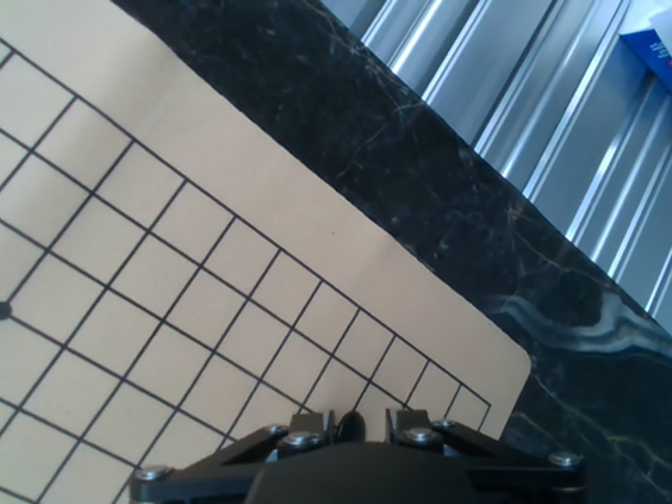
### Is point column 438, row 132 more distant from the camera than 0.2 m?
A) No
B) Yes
B

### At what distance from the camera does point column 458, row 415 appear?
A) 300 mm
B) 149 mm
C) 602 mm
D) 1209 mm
A

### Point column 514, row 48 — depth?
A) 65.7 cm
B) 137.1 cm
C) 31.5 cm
C

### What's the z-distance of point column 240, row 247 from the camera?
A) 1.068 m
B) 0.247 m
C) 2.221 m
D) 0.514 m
B

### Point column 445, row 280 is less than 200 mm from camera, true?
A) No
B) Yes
A

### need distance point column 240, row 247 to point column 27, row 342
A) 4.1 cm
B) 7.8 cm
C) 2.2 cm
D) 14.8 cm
B

